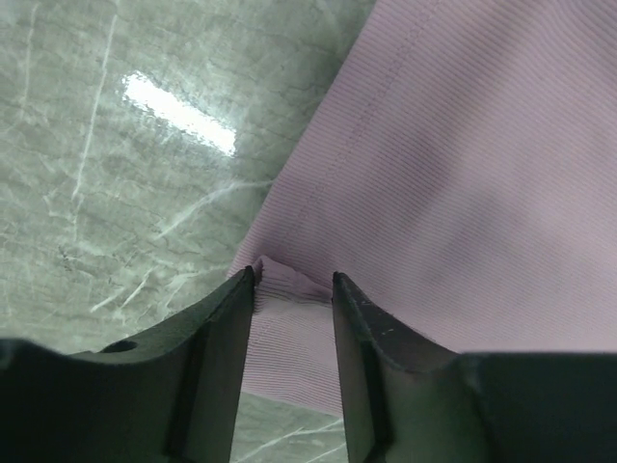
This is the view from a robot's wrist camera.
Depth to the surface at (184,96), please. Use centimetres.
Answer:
12.7 cm
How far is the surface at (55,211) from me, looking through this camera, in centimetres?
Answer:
14.9 cm
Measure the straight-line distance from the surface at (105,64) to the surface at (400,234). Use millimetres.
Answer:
121 mm
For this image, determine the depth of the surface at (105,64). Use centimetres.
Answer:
12.2 cm
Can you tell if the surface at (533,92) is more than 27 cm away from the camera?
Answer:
no
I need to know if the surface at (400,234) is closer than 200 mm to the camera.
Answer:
yes
